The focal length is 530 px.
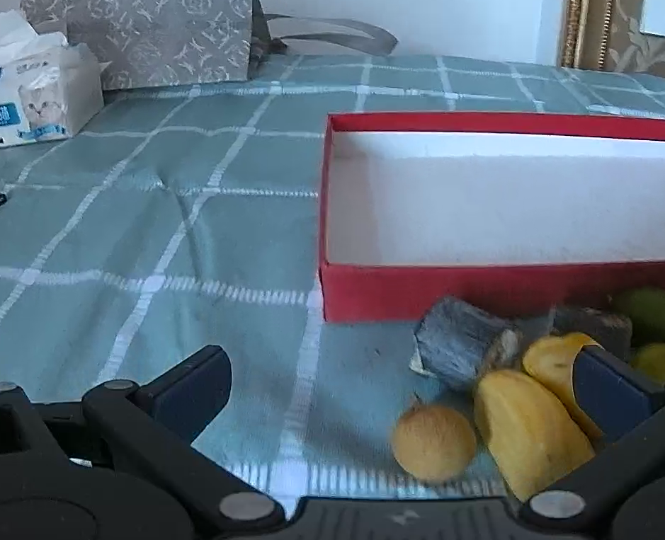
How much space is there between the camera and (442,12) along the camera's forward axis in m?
0.756

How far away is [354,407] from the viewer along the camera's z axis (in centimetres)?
20.9

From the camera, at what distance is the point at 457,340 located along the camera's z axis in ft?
0.640

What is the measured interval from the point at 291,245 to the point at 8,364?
6.72 inches

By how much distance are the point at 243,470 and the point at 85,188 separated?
27.0 centimetres

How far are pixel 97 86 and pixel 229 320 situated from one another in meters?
0.378

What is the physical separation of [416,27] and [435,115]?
1.582 ft

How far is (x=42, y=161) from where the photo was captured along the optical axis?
0.409 m

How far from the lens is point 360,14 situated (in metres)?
0.771

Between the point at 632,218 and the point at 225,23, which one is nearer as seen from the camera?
the point at 632,218

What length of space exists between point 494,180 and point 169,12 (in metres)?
0.393

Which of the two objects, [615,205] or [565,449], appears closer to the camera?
[565,449]

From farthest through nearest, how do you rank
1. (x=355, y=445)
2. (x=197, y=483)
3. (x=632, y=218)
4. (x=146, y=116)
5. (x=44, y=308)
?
(x=146, y=116) → (x=632, y=218) → (x=44, y=308) → (x=355, y=445) → (x=197, y=483)

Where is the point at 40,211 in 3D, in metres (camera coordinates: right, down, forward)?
(-0.213, -0.037, 0.341)

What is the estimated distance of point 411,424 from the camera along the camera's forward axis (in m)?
0.177

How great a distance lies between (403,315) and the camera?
0.243 metres

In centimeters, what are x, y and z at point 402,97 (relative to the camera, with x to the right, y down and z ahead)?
(6.7, -17.1, 50.2)

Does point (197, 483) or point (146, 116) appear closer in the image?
point (197, 483)

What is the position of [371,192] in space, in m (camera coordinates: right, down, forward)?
(0.025, -0.050, 0.343)

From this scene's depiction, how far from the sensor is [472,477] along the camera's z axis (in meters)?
0.177

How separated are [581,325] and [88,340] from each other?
0.225 metres

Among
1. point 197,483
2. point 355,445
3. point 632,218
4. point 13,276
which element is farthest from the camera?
point 632,218

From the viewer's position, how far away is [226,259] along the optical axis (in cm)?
29.1
